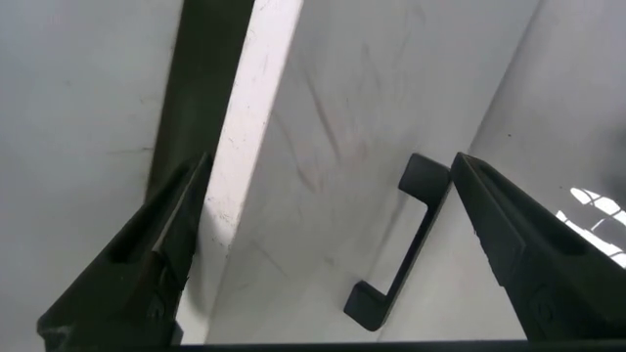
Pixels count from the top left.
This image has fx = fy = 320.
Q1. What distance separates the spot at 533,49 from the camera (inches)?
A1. 20.0

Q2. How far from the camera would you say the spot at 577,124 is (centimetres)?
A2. 47.2

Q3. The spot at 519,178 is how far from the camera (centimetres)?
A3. 51.4

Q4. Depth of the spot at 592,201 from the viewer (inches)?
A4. 18.1

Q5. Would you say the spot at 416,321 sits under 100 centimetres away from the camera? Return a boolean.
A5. true

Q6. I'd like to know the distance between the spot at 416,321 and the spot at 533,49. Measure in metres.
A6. 0.520

